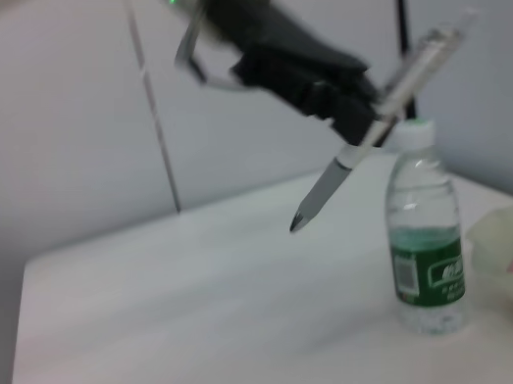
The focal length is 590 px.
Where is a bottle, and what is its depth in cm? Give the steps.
Location: (422, 204)
Edge pixels: (411, 120), (435, 334)
Span in the image = √((435 - 411)² + (334 - 120)²) = 215 px
True span ≈ 18.2 cm
Distance = focal length × true span / span in the image = 590 × 18.2 / 215 = 49.9 cm
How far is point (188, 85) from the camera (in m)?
0.855
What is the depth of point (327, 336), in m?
0.531
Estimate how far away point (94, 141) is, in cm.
82.5
